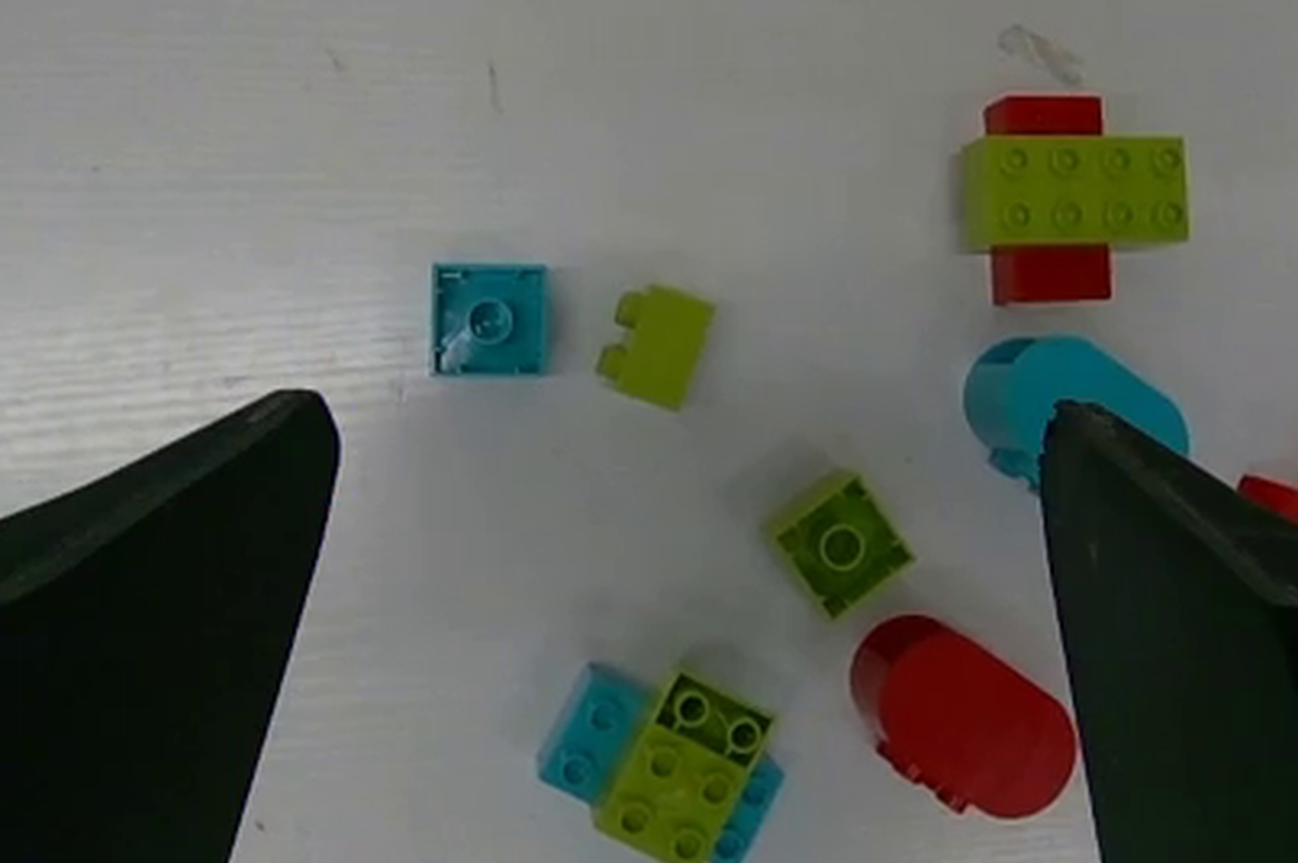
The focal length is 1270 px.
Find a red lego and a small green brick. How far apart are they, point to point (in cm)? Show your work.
Red lego: pixel (964, 726), depth ≈ 35.7 cm
Small green brick: pixel (829, 532), depth ≈ 36.3 cm
Difference across the image ≈ 6.6 cm
Depth difference = 36.3 - 35.7 = 0.6 cm
Distance = √(difference across the image² + depth difference²) = √(6.6² + 0.6²) = 6.6 cm
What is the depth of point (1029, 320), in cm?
40.2
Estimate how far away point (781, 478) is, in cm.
38.4
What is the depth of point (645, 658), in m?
0.373
